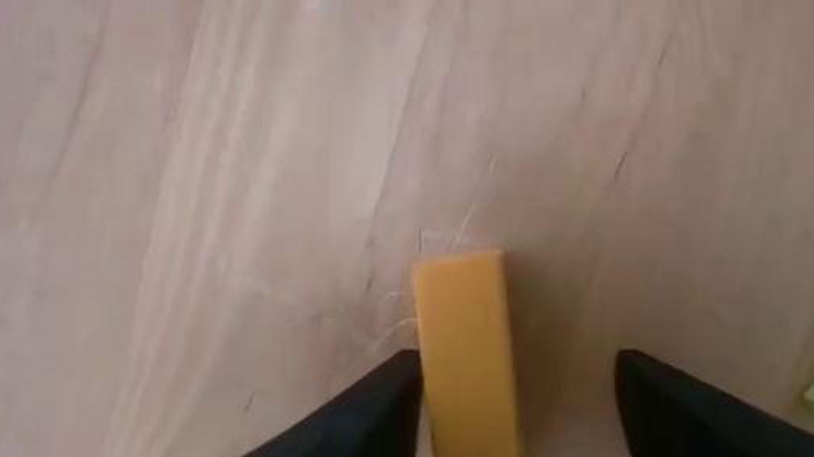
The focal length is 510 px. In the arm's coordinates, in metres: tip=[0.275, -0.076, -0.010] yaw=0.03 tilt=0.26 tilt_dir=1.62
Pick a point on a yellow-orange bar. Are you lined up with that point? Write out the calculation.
Yellow-orange bar: pixel (471, 413)
Spot straight below the gripper: (514, 378)
Error right in the image ≈ -0.009 m
Error up in the image ≈ 0.000 m
Image right, in the arm's axes = (cos(yaw), sin(yaw)) = (cos(0.03), sin(0.03)) = (1.000, 0.030)
Image up, in the arm's axes = (-sin(yaw), cos(yaw)) = (-0.030, 1.000)
Move = error right × image right + error up × image up = -0.009 × (1.000, 0.030) + 0.000 × (-0.030, 1.000) = (-0.009, 0.000) m
Goal = tip + move = (0.275, -0.076) + (-0.009, 0.000) = (0.266, -0.076) m
Length of the move = √((-0.009)² + 0.000²) = 0.009 m
Lined up (within 0.02 m)? 0.009 < 0.02, so yes
